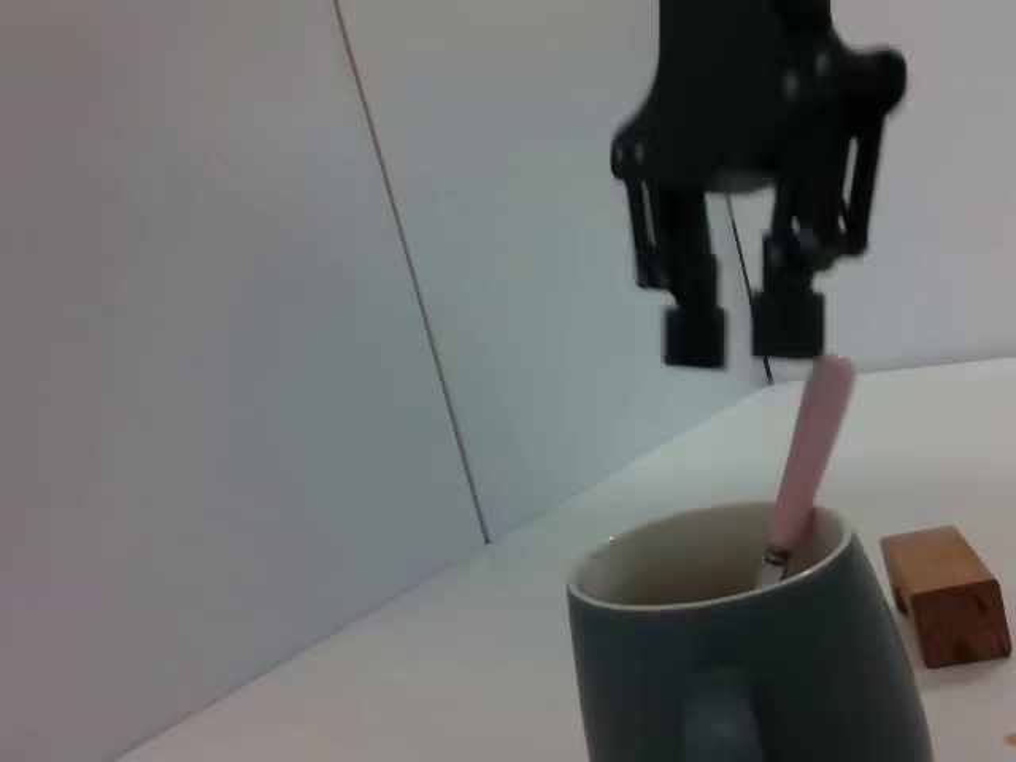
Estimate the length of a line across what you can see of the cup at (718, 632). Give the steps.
True span ≈ 8.2 cm
Endpoints: (572, 632), (896, 632)
Span in the image = 896 − 572 = 324 px
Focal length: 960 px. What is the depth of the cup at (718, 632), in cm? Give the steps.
Distance from the camera = focal length × true span / span in the image = 960 × 8.2 / 324 = 24.3 cm
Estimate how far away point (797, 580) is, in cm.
23.4
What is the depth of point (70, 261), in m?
0.475
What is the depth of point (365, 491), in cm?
59.2
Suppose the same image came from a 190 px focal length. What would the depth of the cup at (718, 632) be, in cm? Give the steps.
Distance from the camera = focal length × true span / span in the image = 190 × 8.2 / 324 = 4.8 cm
